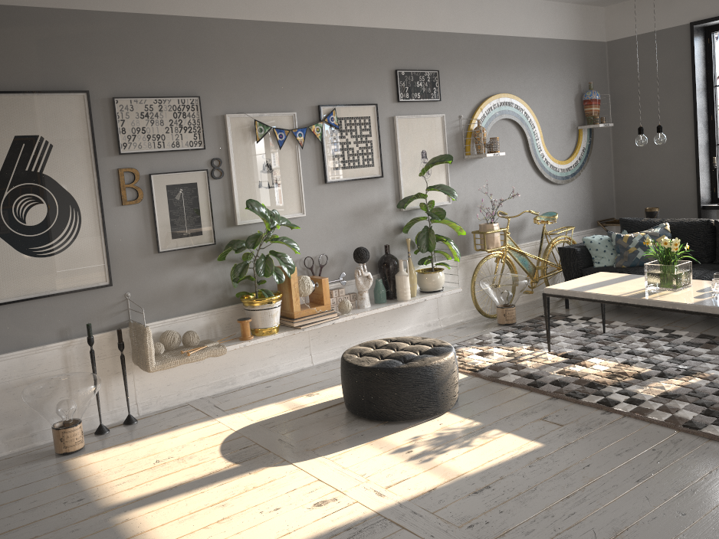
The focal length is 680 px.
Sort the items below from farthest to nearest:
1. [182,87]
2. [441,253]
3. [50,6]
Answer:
[441,253], [182,87], [50,6]

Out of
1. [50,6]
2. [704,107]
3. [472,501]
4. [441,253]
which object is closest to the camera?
[472,501]

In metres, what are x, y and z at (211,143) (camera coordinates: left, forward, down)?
(1.03, 4.68, -0.88)

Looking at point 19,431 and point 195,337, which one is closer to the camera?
point 19,431

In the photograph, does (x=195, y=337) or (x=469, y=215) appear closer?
(x=195, y=337)

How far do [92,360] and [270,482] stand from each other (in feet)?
4.96

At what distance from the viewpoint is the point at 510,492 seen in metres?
3.12

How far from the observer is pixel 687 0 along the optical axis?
664 centimetres

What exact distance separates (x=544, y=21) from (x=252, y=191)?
378 cm

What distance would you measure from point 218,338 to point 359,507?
80.8 inches

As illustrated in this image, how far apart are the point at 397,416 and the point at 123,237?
6.82 feet

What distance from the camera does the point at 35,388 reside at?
384 cm

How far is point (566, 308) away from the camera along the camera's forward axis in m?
6.43

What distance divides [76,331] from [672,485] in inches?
134

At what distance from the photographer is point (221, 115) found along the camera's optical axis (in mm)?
4711

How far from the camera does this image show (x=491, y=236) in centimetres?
612

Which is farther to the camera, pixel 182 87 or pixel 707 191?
pixel 707 191

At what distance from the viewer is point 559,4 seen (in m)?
6.88

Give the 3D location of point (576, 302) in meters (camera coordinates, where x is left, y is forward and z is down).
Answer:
(-2.11, 6.67, 0.31)

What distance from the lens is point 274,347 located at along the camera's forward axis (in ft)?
16.8

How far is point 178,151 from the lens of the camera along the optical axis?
14.9 feet

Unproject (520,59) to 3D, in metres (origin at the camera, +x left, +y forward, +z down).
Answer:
(-1.59, 6.57, -2.07)

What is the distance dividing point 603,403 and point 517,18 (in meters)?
4.09
